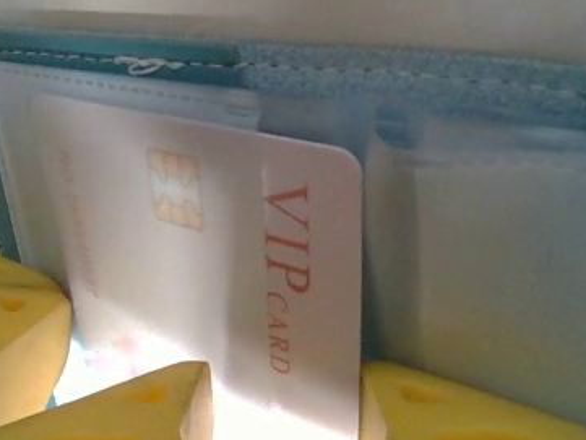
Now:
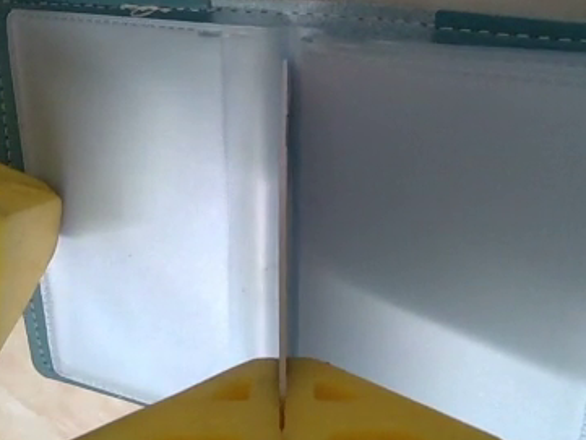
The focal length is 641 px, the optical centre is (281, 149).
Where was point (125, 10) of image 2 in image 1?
[122, 65]
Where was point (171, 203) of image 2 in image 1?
[200, 326]
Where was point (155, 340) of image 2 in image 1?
out of view
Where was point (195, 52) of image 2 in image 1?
[226, 135]
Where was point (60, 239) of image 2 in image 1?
[67, 343]
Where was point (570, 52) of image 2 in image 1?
out of view
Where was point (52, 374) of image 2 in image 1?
out of view
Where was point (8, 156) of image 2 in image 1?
out of view
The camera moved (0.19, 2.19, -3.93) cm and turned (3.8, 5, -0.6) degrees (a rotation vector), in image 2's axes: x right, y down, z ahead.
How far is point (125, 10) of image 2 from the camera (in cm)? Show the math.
In image 1: (122, 65)
Lens distortion: small
Without the rotation = (122, 65) rotated by (-3.8, -5, 0.6) degrees = (63, 104)
Shift in y = 104 - 10 = 94 px
Pixels from centre = 104 - 149 = -45 px
Depth = (focal length · move down - pixels from centre · move ahead) / shift = (641 · 2.19 - (-45) · (-3.93)) / 94 = (1403.79 - 176.85) / 94 = 1226.94 / 94 = 13.1 cm
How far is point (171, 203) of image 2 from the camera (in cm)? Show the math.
In image 1: (200, 326)
Lens distortion: small
Without the rotation = (200, 326) rotated by (-3.8, -5, 0.6) degrees = (138, 375)
Shift in y = 375 - 203 = 172 px
Pixels from centre = 375 - 149 = 226 px
Depth = (focal length · move down - pixels from centre · move ahead) / shift = (641 · 2.19 - 226 · (-3.93)) / 172 = (1403.79 - (-888.18)) / 172 = 2291.97 / 172 = 13.3 cm
